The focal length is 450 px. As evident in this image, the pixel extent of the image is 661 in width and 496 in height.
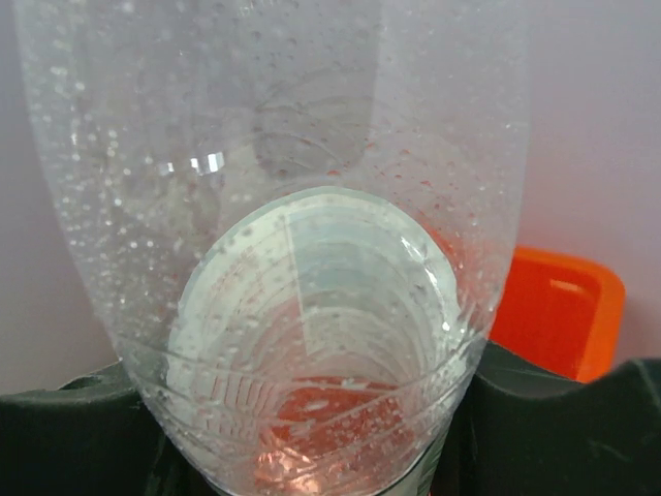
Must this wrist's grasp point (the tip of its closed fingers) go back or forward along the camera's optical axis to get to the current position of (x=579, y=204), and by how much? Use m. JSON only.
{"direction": "forward", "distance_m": 0.264}

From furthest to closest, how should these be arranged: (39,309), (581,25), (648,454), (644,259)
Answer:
(39,309), (644,259), (581,25), (648,454)

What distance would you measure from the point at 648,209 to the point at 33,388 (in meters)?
0.699

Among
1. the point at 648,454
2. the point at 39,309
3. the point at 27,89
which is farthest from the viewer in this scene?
the point at 39,309

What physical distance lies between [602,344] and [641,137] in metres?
0.180

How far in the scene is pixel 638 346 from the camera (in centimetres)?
42.9

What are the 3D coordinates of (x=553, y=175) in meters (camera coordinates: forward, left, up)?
(0.420, -0.215, 0.070)

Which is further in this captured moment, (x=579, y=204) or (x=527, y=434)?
(x=579, y=204)

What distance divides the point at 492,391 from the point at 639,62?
38.5 cm

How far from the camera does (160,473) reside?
6.6cm

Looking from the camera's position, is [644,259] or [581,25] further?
[644,259]

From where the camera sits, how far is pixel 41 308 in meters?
0.550

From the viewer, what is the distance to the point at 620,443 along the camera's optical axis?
0.032m

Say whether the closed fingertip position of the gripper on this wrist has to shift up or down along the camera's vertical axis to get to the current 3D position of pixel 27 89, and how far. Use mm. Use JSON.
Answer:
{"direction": "up", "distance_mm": 188}

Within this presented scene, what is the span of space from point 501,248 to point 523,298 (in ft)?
0.180

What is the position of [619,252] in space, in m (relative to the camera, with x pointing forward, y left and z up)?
(0.406, -0.272, -0.004)

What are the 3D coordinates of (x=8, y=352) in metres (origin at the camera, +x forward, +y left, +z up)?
(0.536, 0.373, -0.122)

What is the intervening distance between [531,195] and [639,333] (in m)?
0.171

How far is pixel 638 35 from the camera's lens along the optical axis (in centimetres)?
32.9

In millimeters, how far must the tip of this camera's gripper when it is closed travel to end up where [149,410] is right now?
93

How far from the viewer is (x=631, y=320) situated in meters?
0.422

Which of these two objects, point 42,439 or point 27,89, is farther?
point 27,89

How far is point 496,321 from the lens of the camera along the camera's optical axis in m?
0.461

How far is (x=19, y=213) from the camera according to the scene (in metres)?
0.512

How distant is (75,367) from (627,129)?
674 millimetres

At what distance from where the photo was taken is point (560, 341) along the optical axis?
42.0 cm

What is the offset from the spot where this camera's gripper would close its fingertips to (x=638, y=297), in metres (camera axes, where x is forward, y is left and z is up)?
(0.260, -0.292, -0.029)
